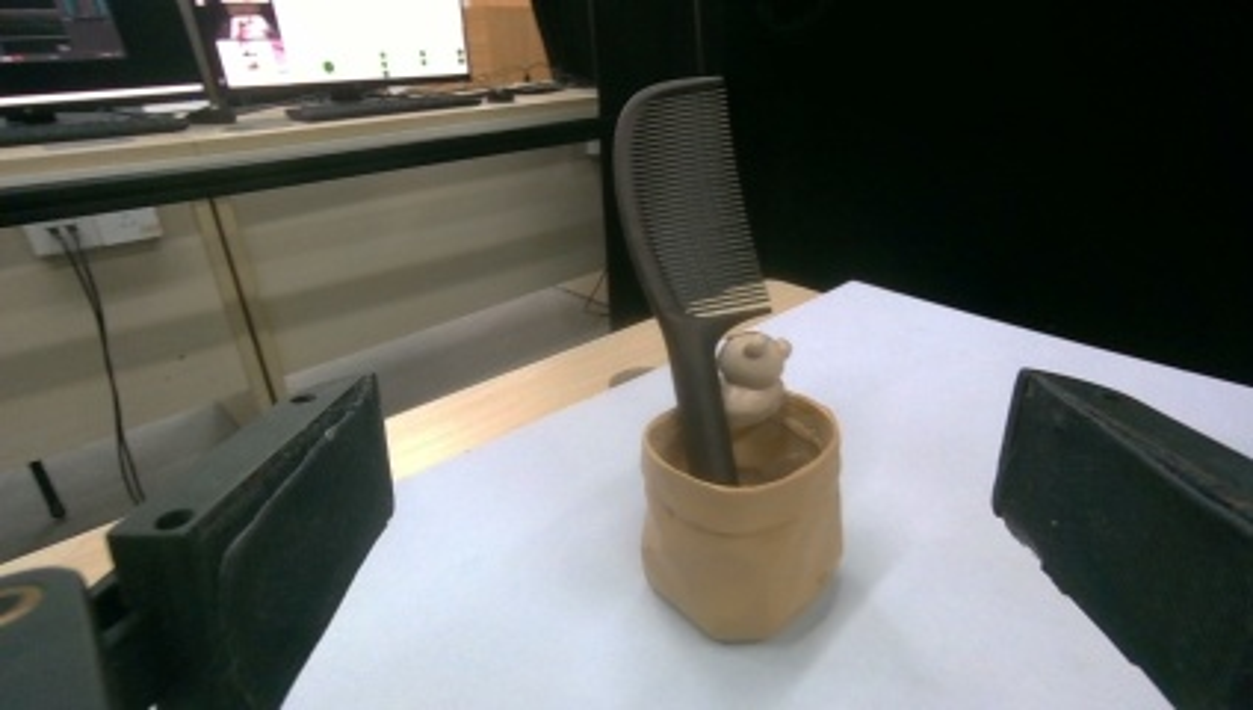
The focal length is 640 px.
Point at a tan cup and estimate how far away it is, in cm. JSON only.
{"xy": [743, 542], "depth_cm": 22.2}
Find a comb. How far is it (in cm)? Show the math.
Pixel: (675, 176)
Edge pixels: (645, 294), (758, 270)
Size in the image = √((758 − 645)² + (294 − 270)²) = 116 px
Real size ≈ 4.8 cm
Distance = focal length × real size / size in the image = 640 × 4.8 / 116 = 26.5 cm
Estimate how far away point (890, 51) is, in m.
0.882
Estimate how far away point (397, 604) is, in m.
0.270
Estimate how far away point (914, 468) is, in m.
0.344
